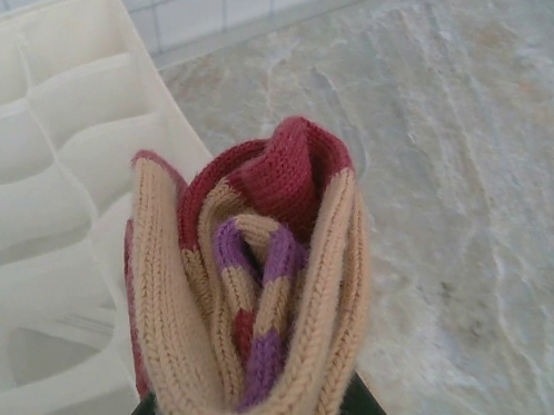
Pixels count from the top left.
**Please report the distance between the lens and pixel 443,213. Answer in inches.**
I'd say 14.2 inches.

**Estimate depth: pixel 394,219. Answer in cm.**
It's about 35.5 centimetres away.

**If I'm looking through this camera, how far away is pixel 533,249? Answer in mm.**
348 millimetres.

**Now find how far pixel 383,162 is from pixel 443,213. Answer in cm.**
~6.4 centimetres

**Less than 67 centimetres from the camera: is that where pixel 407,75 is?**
yes

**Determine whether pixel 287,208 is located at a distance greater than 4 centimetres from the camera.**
yes

